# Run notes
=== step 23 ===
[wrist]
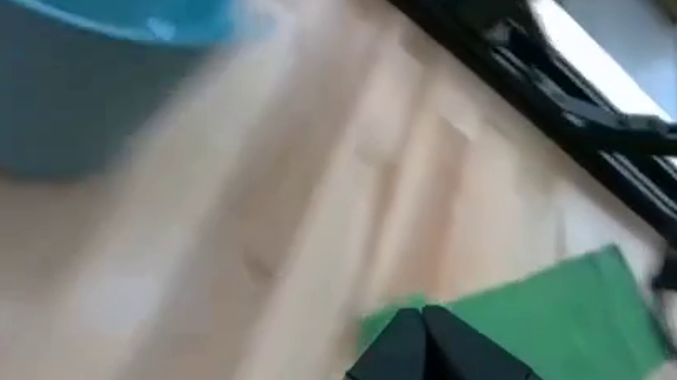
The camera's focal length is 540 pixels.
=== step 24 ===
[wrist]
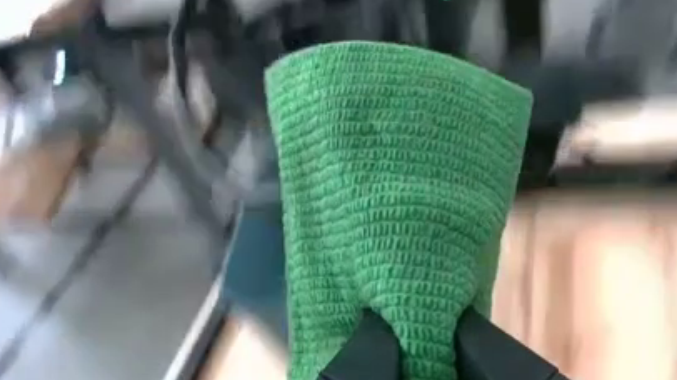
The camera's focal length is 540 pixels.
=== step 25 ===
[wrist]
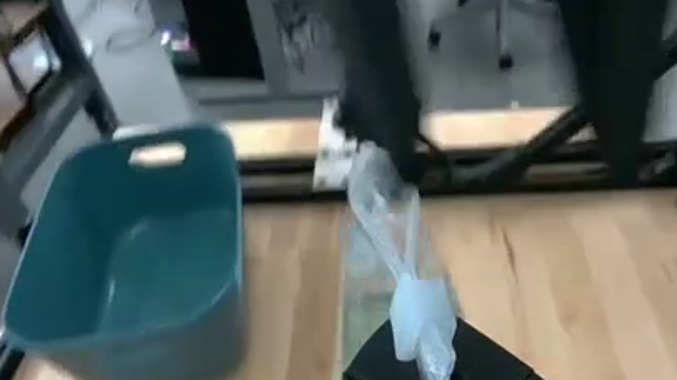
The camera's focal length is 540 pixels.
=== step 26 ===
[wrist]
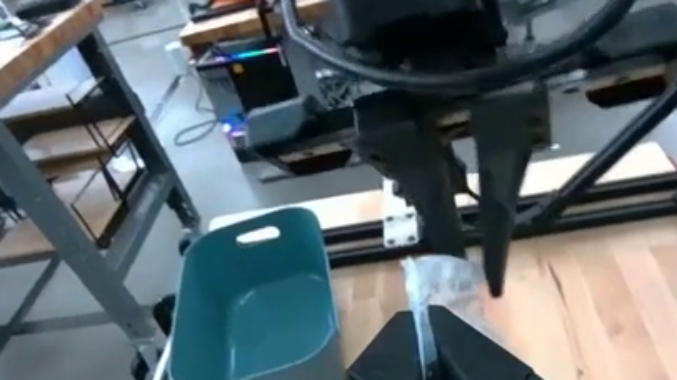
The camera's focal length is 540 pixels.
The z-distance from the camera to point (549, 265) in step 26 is 28 inches.
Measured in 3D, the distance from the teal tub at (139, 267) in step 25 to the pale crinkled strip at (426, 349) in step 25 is 24 inches.
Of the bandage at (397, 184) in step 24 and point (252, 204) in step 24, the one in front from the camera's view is the bandage at (397, 184) in step 24.
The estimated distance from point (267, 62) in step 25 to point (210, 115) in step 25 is 13 inches.
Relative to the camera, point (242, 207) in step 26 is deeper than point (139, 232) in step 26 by 28 inches.
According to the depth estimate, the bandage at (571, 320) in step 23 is 14 inches from the camera.
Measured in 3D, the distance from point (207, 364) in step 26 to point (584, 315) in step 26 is 18 inches.
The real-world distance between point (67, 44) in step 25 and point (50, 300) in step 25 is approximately 59 inches.
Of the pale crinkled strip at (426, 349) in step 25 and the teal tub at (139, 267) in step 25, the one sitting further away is the teal tub.
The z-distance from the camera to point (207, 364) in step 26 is 26 inches.
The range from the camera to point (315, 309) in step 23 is 10 inches.
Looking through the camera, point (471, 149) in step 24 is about 5 inches away.
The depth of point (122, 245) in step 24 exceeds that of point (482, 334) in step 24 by 87 inches.
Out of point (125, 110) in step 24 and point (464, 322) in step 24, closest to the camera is point (464, 322) in step 24.
